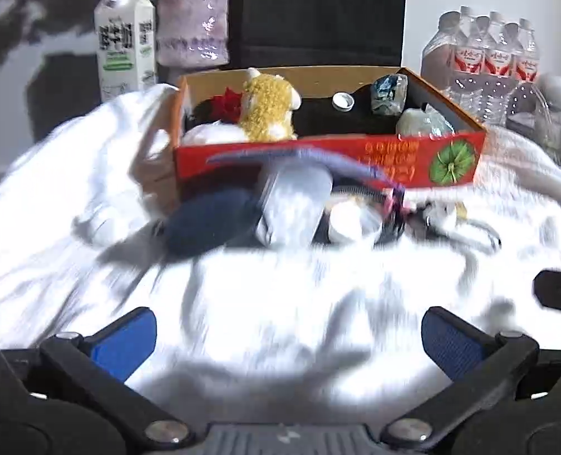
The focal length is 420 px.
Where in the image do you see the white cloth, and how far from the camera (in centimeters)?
(295, 309), 27.9 centimeters

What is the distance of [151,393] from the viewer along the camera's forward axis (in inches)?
8.46

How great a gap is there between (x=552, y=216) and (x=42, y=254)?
0.494 meters

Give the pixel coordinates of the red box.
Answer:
(331, 144)

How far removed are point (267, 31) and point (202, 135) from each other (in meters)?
0.295

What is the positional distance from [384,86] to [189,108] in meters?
0.268

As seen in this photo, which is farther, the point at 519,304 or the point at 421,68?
the point at 421,68

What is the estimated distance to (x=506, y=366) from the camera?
0.077 meters

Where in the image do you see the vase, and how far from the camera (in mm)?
[193, 23], 565 mm

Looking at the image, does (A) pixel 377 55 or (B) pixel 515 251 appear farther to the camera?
(A) pixel 377 55

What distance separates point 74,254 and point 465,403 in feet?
1.105

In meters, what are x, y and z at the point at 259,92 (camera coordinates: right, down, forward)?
(-0.021, -0.134, 0.398)

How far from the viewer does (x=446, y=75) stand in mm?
678

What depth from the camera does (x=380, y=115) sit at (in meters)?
0.527

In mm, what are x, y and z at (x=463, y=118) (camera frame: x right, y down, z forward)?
(211, -125, 434)

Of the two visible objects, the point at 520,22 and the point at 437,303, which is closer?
the point at 437,303

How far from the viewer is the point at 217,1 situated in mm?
562

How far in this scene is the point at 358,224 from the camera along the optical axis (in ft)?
1.028

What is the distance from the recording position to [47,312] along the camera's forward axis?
0.253 meters

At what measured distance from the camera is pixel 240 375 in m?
0.223
